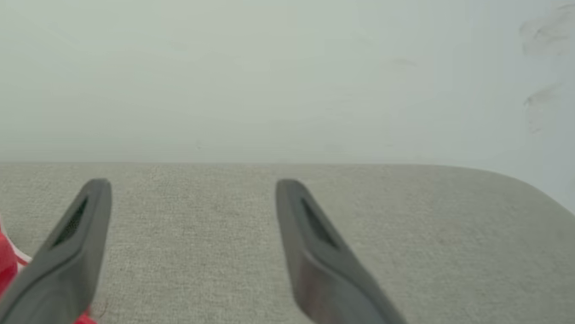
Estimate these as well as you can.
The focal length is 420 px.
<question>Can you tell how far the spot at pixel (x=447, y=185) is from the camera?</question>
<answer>471 mm, roughly.</answer>
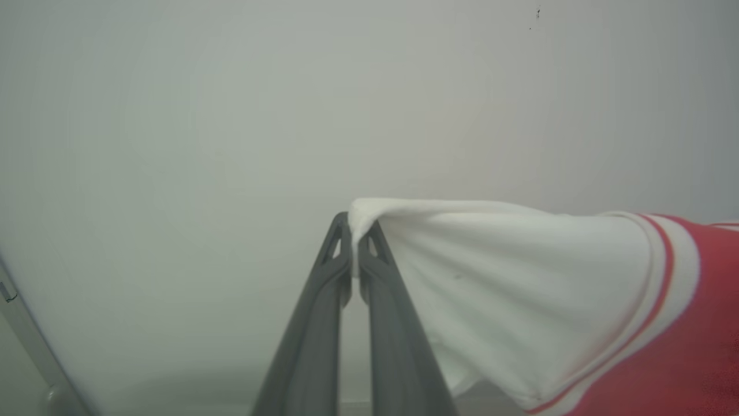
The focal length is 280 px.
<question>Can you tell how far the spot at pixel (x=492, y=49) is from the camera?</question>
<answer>361 mm, roughly.</answer>
